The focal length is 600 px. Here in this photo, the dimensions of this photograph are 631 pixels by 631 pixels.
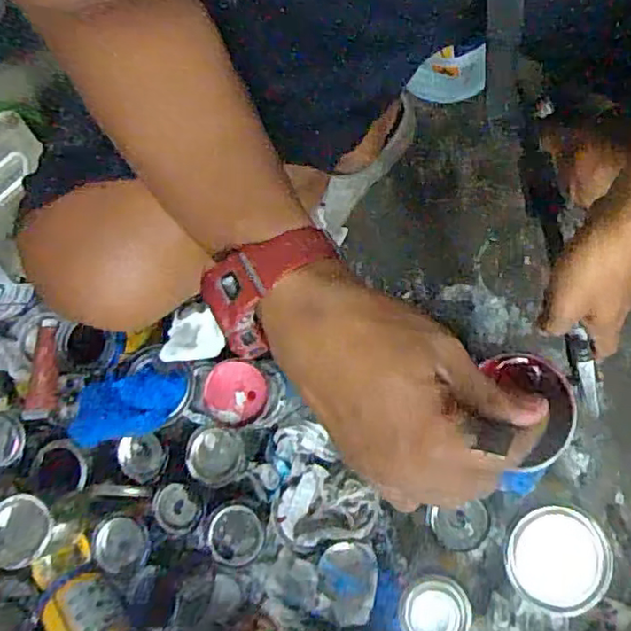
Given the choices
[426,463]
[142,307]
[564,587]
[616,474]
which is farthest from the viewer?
[616,474]

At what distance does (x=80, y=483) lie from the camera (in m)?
0.829

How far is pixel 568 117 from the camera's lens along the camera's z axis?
553mm

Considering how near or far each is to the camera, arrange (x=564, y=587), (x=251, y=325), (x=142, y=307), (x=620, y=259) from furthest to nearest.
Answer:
(x=564, y=587), (x=142, y=307), (x=620, y=259), (x=251, y=325)

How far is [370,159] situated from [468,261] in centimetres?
19.1

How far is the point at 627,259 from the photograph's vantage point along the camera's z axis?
0.378m

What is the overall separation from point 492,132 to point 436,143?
0.078m

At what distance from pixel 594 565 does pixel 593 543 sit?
0.072ft

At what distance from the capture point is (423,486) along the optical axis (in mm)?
309

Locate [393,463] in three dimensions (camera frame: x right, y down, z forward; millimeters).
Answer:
(39, 69, 299)

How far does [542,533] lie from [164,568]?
0.451m

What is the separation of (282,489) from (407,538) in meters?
0.168

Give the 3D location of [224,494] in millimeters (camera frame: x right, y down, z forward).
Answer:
(-101, 207, 786)

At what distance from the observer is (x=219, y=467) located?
2.598 ft

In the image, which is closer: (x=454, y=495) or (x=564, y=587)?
(x=454, y=495)

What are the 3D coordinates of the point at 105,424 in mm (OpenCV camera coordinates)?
(-238, 119, 775)

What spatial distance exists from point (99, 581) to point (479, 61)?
75.2 centimetres

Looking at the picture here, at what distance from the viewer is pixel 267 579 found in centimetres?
82.7

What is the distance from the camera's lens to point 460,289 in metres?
0.789

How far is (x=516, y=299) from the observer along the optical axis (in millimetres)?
768

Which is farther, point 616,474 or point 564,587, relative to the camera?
point 616,474

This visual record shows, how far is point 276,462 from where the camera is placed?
2.633 ft
